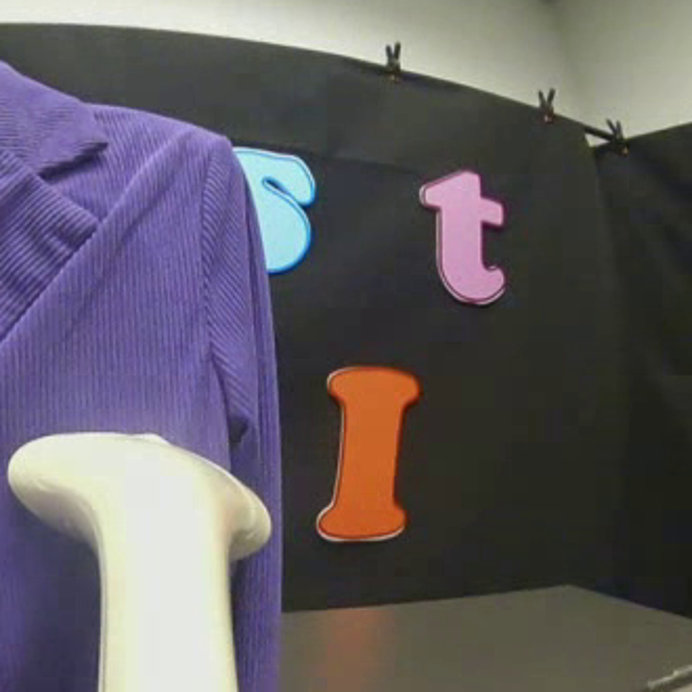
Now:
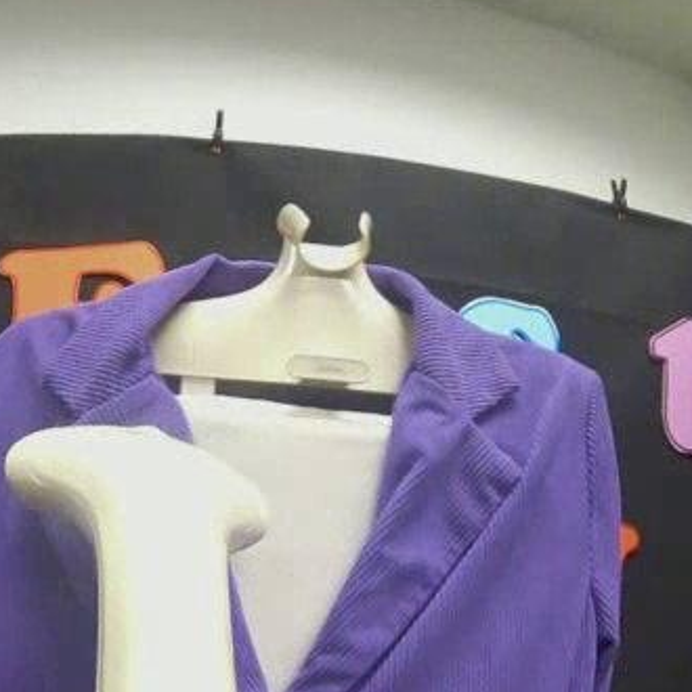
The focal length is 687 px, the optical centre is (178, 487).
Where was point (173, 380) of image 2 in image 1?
out of view
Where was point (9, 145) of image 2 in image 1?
out of view
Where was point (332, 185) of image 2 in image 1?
[85, 59]
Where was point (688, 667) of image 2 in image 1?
[492, 527]
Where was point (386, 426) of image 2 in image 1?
out of view
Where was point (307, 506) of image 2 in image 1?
out of view
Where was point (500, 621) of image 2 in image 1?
[75, 388]
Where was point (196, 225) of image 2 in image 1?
out of view
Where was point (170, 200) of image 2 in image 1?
out of view
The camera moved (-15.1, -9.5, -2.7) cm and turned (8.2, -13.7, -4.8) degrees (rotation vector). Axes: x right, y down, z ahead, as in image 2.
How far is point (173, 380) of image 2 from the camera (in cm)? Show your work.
Match in image 1: out of view, so can't triangulate
Estimated depth ~ 41.5 cm
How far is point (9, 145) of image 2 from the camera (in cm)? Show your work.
Match in image 1: out of view, so can't triangulate
Estimated depth ~ 116.0 cm
